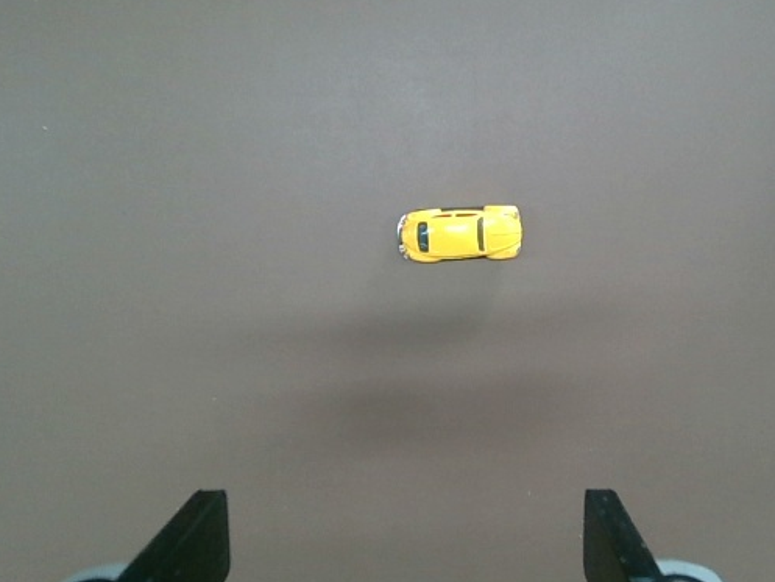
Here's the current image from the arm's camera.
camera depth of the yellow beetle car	51.6 centimetres
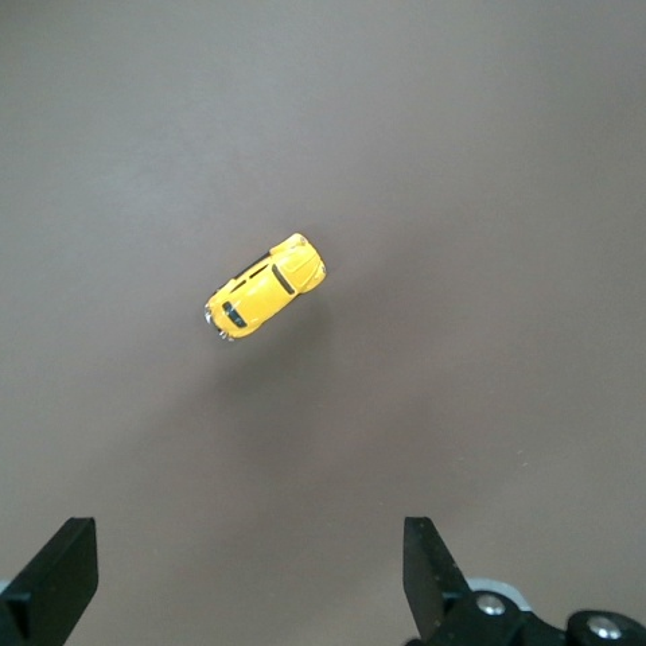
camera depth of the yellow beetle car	43.4 centimetres
